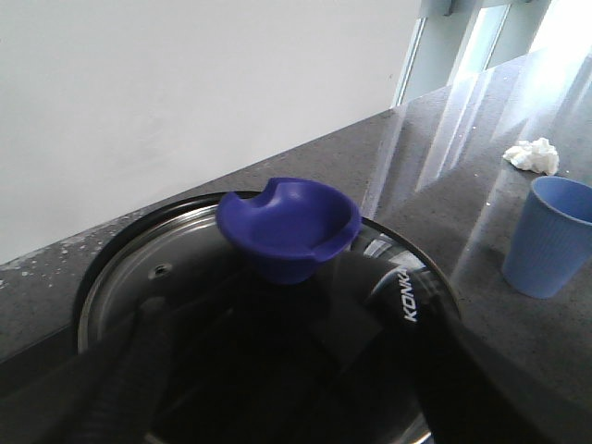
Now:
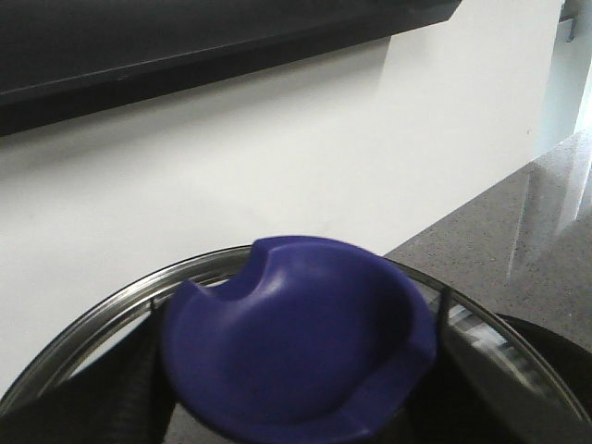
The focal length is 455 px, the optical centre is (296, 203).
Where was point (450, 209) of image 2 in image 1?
[305, 139]
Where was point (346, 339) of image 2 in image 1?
moved
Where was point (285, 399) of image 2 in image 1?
moved
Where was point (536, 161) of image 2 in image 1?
[394, 109]
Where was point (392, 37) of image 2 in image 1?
out of view
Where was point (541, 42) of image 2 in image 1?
out of view
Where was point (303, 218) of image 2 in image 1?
[124, 105]
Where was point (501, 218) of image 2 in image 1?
[352, 153]
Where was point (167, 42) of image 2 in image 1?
out of view
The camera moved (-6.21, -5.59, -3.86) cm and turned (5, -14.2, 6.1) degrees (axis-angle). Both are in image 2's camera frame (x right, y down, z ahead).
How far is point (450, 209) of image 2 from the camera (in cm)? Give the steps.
Match in image 1: (305, 139)
Lens distortion: small
With the camera's turn undone = (305, 139) rotated by (-5, 14.2, -6.1) degrees = (415, 171)
Parallax in y = 171 − 209 = -38 px
Pixels from centre = 171 − 203 = -32 px
Depth = (focal length × move down − pixels from centre × move ahead) ÷ parallax = (455 × (-5.59) − (-32) × (-3.86)) ÷ (-38) = (-2543.45 − 123.52) ÷ (-38) = -2666.97 ÷ (-38) = 70.2 cm
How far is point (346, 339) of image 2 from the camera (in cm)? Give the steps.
Match in image 1: it moved, so can't triangulate
Depth ≈ 10.0 cm
